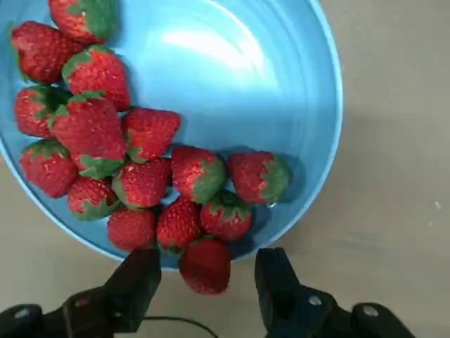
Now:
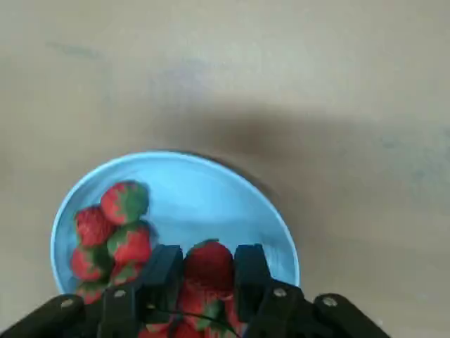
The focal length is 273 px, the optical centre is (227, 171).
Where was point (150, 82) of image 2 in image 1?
out of view
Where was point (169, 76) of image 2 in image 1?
out of view
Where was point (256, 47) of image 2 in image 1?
out of view
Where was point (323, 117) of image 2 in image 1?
out of view
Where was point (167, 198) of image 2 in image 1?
[151, 15]
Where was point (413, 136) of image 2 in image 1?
out of view
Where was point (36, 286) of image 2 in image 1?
out of view
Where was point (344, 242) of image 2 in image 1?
[401, 83]
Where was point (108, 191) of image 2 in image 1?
out of view
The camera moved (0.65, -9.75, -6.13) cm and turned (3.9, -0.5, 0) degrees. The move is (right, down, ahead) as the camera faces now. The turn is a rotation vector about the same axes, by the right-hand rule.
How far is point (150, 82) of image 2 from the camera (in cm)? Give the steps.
Match in image 1: out of view, so can't triangulate
Estimated depth ≈ 19.9 cm
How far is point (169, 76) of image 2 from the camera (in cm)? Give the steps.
Match in image 1: out of view, so can't triangulate
Estimated depth ≈ 19.6 cm
